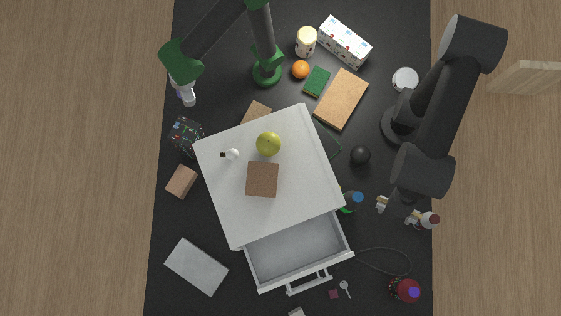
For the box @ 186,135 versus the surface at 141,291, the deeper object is the surface at 141,291.
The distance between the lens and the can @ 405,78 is 1.67 metres.
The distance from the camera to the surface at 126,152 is 2.57 metres.
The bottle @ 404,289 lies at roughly 1.43 metres from the camera.
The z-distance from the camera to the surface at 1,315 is 2.39 metres.
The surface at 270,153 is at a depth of 1.19 metres.
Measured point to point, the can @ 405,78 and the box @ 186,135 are 0.76 metres apart.
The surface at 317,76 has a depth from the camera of 1.66 metres.
